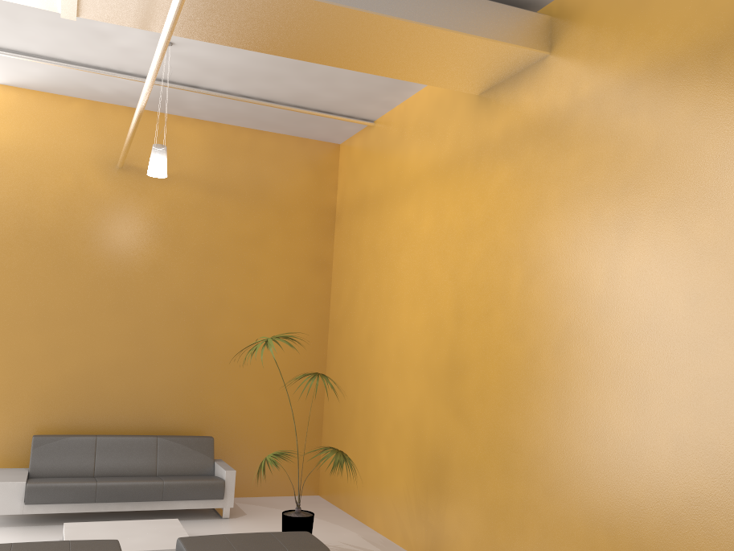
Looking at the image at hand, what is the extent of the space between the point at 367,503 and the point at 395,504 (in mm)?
705

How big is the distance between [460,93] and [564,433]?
129 inches

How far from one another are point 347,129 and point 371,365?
294 centimetres

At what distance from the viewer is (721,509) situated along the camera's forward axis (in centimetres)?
361

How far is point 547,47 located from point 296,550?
407cm

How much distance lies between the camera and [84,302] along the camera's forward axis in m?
7.98

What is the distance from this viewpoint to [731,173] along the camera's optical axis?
148 inches

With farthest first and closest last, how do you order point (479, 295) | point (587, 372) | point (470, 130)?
point (470, 130)
point (479, 295)
point (587, 372)

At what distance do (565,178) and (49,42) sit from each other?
4.85 metres

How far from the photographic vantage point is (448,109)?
6.70m

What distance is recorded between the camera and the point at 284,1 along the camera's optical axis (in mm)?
4617

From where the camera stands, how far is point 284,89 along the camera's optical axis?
7488 mm

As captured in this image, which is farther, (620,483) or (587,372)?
(587,372)

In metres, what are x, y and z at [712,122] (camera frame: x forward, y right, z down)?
(3.89, 1.88, -0.83)

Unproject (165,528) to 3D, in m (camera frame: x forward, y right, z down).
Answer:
(6.35, -1.81, 2.26)

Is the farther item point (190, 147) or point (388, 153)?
point (190, 147)

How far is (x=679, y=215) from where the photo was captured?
13.3ft

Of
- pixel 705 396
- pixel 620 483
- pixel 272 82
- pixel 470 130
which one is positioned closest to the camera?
pixel 705 396

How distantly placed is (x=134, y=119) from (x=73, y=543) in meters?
3.57

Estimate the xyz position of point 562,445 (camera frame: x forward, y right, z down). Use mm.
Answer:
(4766, 1306, 1135)

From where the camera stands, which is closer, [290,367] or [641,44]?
[641,44]

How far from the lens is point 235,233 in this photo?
8714 millimetres

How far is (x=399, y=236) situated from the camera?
24.4 ft
